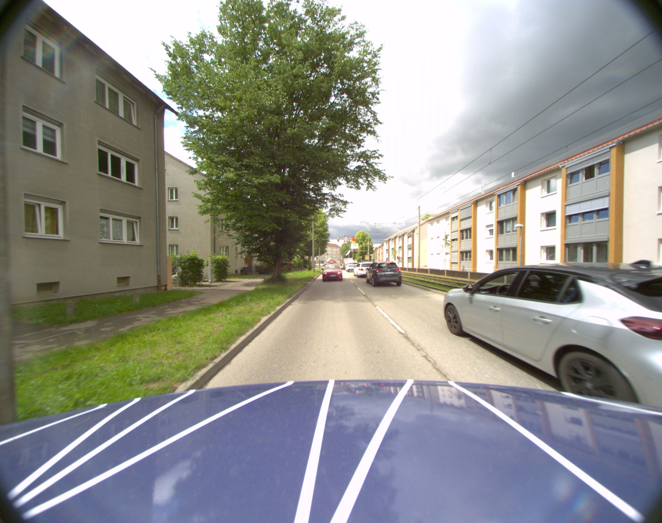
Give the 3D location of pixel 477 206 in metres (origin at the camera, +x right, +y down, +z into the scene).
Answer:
(16.62, -6.60, 26.65)

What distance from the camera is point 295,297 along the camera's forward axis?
421 inches

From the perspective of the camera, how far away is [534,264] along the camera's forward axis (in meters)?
19.3

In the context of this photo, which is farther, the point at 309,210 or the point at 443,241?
the point at 443,241

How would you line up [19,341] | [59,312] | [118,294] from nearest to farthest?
[19,341]
[59,312]
[118,294]

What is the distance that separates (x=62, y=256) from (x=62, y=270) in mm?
471

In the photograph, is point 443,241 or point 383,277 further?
point 443,241

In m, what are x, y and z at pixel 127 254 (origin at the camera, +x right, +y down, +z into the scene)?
(-8.67, -0.42, 9.85)

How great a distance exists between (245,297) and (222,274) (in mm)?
9261

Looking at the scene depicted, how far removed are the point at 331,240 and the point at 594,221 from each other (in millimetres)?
38048

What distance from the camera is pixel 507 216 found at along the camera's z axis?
2169 centimetres

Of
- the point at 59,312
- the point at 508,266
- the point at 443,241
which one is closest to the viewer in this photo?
the point at 59,312

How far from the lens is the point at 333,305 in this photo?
9448mm

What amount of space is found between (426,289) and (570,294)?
11.8 m

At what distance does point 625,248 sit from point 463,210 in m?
16.7

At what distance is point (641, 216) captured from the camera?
12537 mm

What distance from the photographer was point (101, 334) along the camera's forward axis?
5.25 meters

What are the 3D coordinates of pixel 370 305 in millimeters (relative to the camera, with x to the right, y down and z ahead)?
(1525, 1635, 9251)

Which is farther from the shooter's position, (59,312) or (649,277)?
(649,277)

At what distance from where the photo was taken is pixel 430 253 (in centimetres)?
4016

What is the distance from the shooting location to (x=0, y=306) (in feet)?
20.6

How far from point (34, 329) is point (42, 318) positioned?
0.80 metres

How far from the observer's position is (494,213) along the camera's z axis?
24.0 meters
